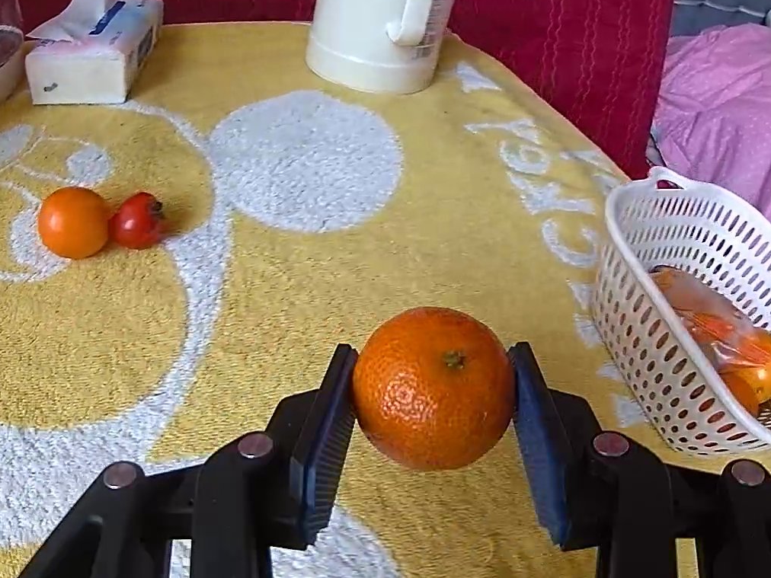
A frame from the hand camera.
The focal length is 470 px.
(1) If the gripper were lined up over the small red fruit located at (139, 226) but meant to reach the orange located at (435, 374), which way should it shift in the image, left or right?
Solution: right
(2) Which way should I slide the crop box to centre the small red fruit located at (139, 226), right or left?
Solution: left
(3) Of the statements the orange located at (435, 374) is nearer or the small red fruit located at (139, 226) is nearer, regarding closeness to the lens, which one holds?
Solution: the orange is nearer
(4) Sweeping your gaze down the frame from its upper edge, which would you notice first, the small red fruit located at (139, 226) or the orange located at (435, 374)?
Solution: the small red fruit
